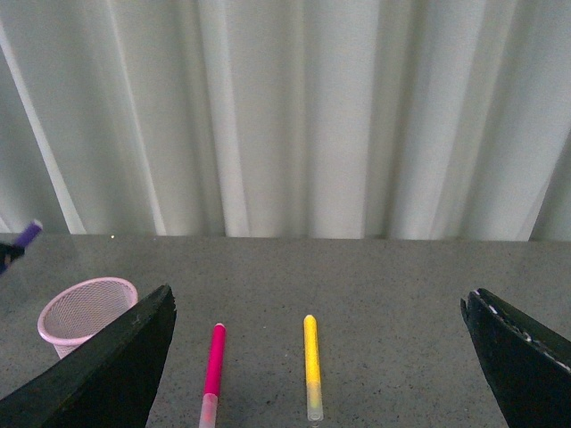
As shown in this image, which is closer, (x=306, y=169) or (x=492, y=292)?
(x=492, y=292)

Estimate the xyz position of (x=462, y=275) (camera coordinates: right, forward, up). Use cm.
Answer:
(27.5, 55.0, -8.9)

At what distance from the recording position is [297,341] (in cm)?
44.0

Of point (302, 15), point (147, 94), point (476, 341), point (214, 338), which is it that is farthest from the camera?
point (147, 94)

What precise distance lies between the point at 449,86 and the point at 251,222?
37.5 centimetres

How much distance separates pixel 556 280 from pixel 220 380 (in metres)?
0.513

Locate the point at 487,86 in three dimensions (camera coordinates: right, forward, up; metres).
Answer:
(0.302, 0.527, 0.198)

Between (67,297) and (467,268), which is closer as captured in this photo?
(67,297)

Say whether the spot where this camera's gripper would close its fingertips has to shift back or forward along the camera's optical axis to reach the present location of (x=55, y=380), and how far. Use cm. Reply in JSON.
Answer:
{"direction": "back", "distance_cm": 3.6}

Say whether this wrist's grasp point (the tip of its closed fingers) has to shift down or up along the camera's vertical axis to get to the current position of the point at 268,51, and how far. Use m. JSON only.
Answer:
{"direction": "up", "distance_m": 0.258}

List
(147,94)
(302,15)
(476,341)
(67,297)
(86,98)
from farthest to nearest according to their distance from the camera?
(86,98), (147,94), (302,15), (67,297), (476,341)

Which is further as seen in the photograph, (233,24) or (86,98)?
(86,98)

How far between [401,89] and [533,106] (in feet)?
0.636

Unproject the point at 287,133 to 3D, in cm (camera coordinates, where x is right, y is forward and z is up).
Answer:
(0.3, 57.3, 13.7)

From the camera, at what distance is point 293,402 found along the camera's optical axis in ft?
1.212

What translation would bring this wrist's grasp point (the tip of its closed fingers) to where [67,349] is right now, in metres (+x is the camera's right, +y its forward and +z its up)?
(-0.208, 0.221, -0.098)

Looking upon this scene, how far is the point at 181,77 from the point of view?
1.764ft

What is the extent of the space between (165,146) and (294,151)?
21.0 cm

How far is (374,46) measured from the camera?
477 mm

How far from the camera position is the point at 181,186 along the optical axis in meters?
0.621

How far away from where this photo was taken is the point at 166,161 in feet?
1.918

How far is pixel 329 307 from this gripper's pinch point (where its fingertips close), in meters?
0.407

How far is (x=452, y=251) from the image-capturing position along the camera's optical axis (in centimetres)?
60.5

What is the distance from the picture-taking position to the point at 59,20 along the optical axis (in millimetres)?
499

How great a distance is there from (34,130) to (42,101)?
0.167 ft

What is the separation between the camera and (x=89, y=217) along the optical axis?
25.80 inches

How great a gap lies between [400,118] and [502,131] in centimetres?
16.3
